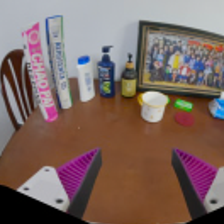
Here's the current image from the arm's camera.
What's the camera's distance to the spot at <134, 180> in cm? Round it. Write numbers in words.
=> Thirty-nine centimetres
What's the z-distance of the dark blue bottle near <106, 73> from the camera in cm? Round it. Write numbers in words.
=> Sixty-one centimetres
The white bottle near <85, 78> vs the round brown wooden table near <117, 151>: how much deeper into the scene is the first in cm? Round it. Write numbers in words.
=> Thirteen centimetres
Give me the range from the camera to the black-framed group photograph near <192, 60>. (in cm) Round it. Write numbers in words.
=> Sixty centimetres
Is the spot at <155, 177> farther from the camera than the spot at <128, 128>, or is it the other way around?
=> The spot at <128, 128>
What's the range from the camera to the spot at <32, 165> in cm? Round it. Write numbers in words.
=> Forty-two centimetres
